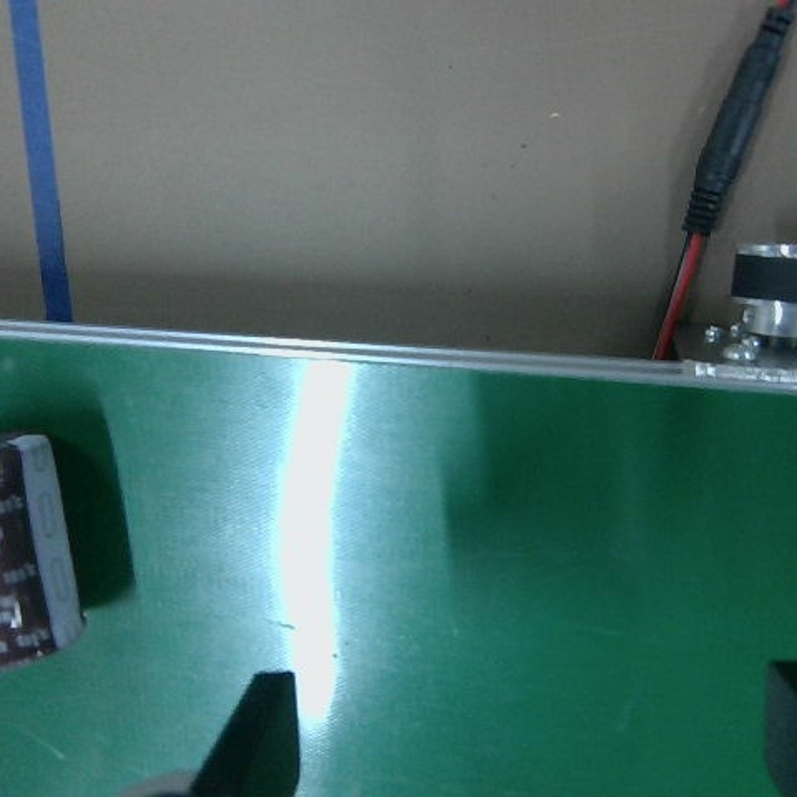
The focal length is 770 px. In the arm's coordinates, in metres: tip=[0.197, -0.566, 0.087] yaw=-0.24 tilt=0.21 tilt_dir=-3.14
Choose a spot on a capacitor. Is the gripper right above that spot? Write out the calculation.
Capacitor: pixel (5, 585)
Spot straight below the gripper: (537, 641)
Offset right in the image ≈ -0.124 m
Offset up in the image ≈ 0.013 m
Image right, in the arm's axes = (cos(yaw), sin(yaw)) = (cos(-0.24), sin(-0.24)) = (0.971, -0.238)
Image up, in the arm's axes = (-sin(yaw), cos(yaw)) = (0.238, 0.971)
Move = offset right × image right + offset up × image up = -0.124 × (0.971, -0.238) + 0.013 × (0.238, 0.971) = (-0.117, 0.042) m
Goal = tip + move = (0.197, -0.566) + (-0.117, 0.042) = (0.080, -0.524) m
Length of the move = √((-0.117)² + 0.042²) = 0.124 m
Lined up (within 0.02 m)? 0.124 ≥ 0.02, so no
